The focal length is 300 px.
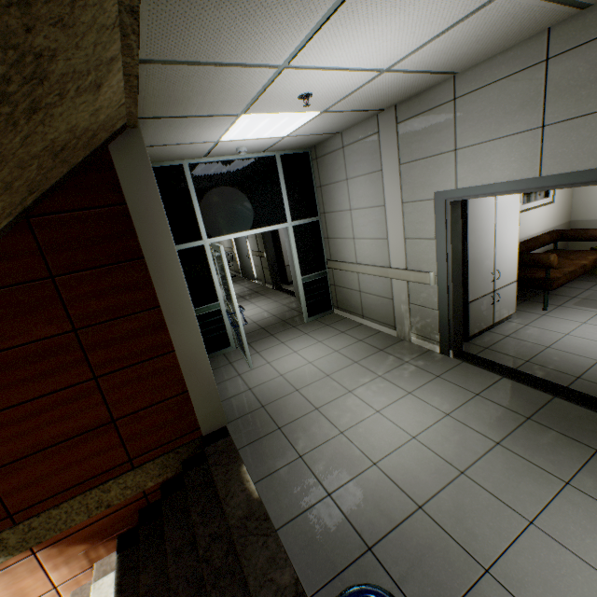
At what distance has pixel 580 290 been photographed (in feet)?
17.7

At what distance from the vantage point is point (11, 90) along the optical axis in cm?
113

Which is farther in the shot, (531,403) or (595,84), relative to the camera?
(531,403)

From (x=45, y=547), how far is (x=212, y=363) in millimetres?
2798

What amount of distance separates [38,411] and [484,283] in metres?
5.39

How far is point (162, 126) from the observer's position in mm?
2957

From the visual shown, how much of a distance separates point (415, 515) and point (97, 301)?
320 centimetres

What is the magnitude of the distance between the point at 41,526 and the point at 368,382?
12.1 feet

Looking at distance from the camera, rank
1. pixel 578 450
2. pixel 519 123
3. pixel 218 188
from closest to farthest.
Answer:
pixel 578 450 → pixel 519 123 → pixel 218 188

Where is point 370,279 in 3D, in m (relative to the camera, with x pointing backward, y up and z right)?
(-5.13, 0.33, 1.24)

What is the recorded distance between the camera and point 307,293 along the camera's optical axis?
6125 mm

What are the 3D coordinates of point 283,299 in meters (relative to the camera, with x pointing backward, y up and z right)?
(-8.08, -0.04, -0.42)

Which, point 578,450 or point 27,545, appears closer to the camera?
point 578,450

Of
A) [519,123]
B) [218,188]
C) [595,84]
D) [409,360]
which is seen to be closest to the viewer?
[595,84]

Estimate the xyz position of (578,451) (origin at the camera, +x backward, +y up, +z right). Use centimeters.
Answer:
(-247, -127, 232)

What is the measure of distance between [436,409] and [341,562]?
1781 millimetres

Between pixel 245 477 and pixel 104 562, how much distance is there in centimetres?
194

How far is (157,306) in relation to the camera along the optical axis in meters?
3.00

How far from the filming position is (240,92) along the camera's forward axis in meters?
2.49

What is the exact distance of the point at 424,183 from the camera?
3705 millimetres

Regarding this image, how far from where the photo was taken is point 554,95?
8.01 feet

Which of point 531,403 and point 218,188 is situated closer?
point 531,403

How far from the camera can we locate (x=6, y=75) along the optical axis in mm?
1051
